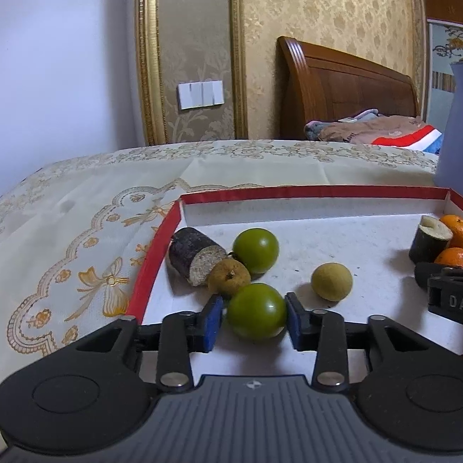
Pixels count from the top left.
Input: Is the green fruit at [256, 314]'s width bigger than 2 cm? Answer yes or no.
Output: yes
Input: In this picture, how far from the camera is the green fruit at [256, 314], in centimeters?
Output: 13.0 cm
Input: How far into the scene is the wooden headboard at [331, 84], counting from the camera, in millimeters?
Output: 1140 mm
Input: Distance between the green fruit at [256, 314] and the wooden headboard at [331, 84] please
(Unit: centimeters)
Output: 135.0 cm
